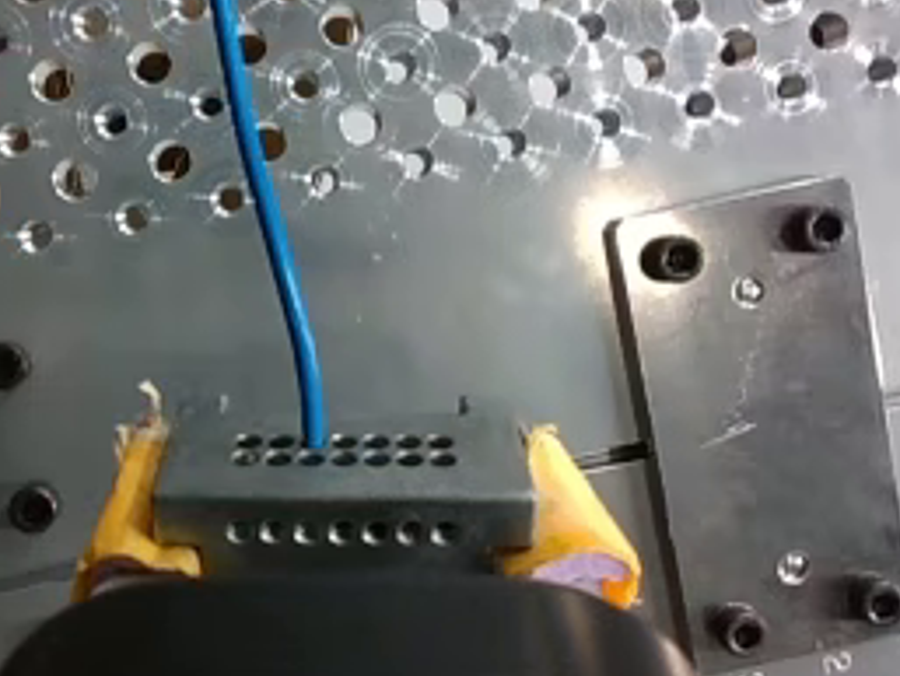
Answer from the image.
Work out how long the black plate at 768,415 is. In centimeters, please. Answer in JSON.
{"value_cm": 10.0}
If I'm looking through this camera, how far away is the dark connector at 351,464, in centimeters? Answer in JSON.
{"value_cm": 11.5}
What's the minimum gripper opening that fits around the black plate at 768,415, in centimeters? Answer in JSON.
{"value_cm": 5.0}
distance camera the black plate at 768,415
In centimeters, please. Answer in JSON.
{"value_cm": 22.4}
